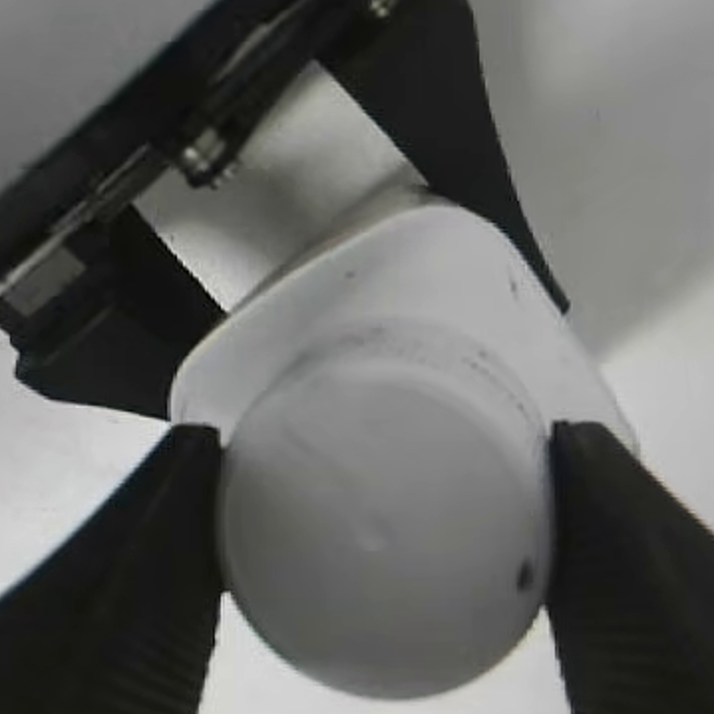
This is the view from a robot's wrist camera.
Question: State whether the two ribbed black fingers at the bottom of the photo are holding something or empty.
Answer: Holding something

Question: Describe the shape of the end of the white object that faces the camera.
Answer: Round, like a disc

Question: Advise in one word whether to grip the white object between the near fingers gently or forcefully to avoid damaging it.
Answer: Gently

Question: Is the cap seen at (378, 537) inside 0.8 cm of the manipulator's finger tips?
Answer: No

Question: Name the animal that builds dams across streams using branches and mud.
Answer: The beaver builds dams across streams using branches and mud.

